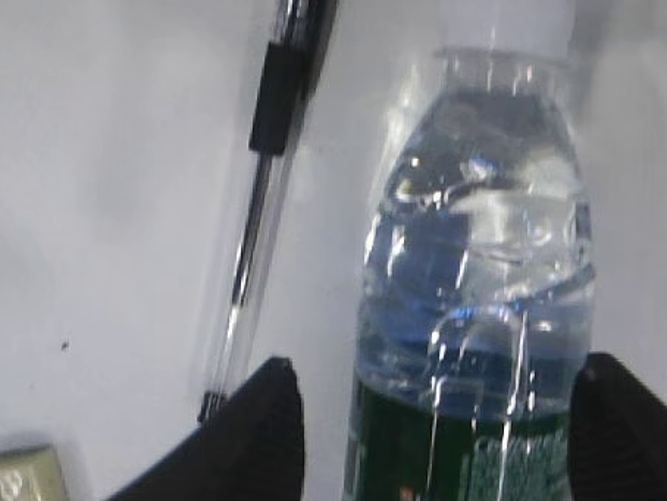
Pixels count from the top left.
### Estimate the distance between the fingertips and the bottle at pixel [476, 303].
1.5 in.

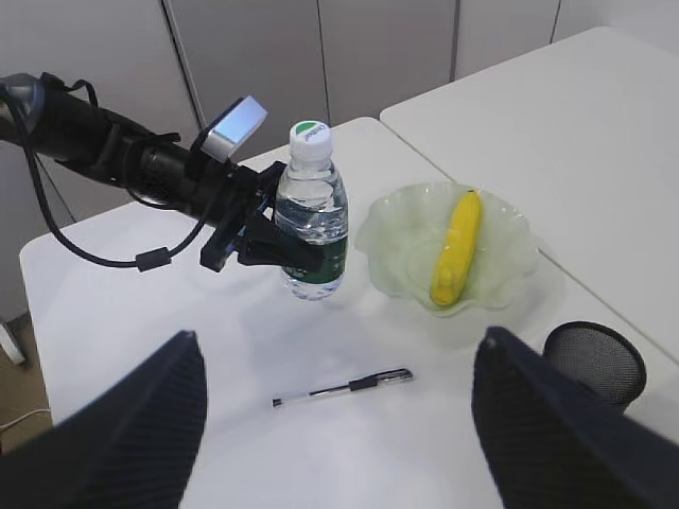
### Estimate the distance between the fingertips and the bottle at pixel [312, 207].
13.8 in.

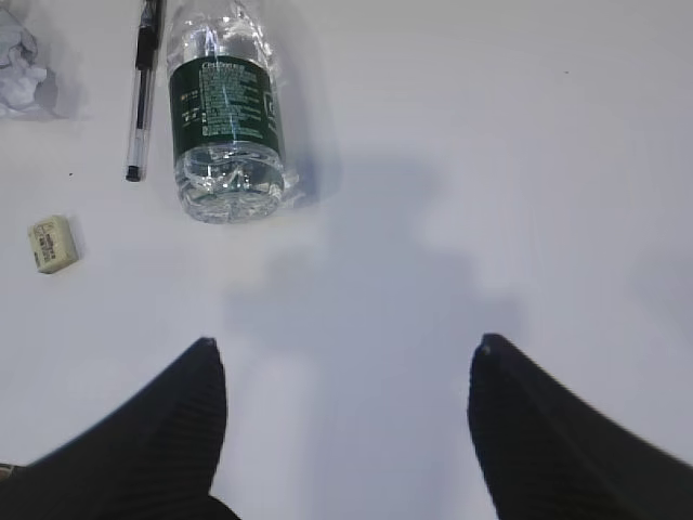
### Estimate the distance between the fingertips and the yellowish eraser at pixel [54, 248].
11.3 in.

